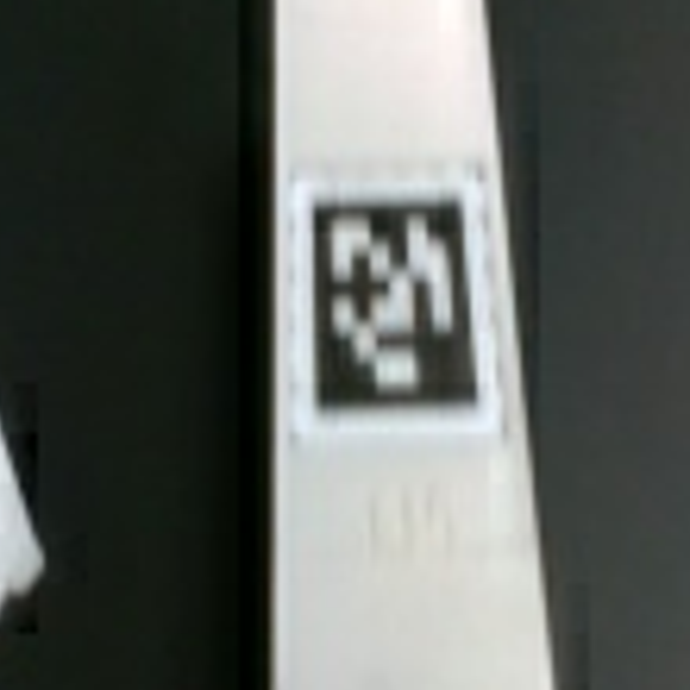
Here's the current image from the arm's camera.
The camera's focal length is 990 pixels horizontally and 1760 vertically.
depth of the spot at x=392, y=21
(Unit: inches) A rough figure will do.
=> I'd say 6in.
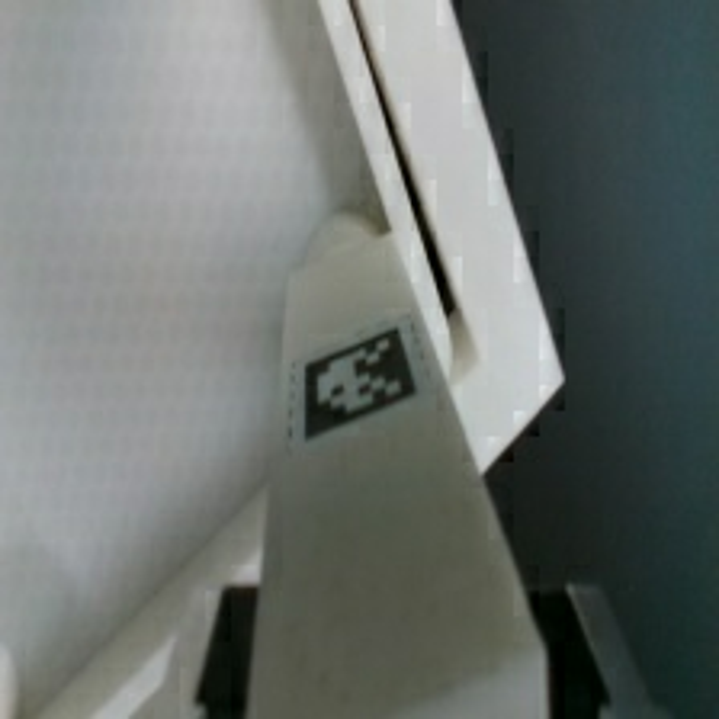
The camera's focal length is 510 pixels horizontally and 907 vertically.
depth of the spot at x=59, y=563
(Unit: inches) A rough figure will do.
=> I'd say 7in.
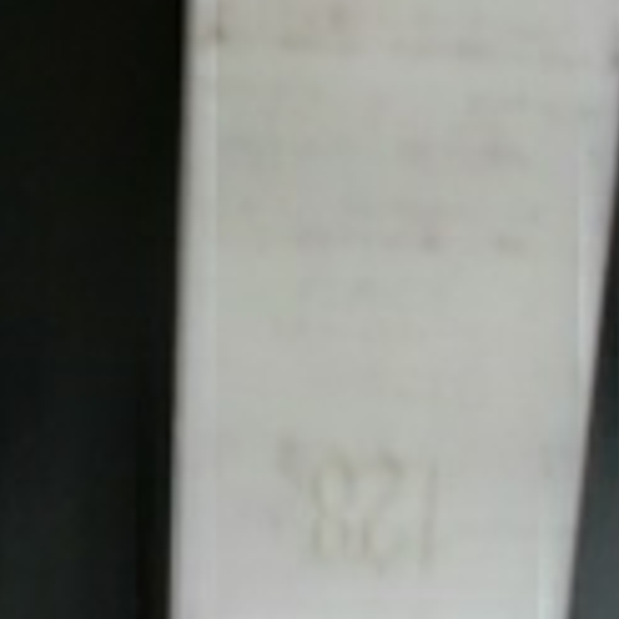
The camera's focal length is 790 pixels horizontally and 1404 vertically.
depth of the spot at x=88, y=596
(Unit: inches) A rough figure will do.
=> I'd say 4in.
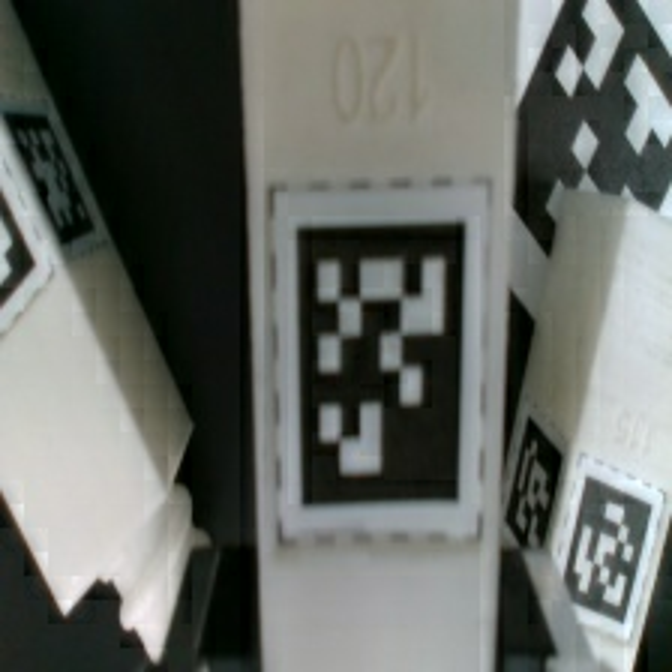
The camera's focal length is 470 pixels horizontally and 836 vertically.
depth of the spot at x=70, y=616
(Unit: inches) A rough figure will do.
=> I'd say 6in.
